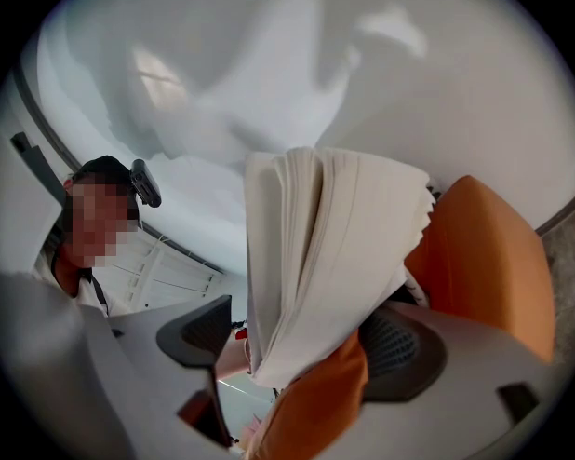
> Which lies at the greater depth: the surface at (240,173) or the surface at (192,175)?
surface at (192,175)
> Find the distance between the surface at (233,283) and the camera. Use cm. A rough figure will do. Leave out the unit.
279
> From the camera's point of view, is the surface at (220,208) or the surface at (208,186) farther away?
surface at (220,208)
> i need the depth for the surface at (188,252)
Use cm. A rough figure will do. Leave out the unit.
197
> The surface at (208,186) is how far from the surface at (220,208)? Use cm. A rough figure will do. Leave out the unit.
8
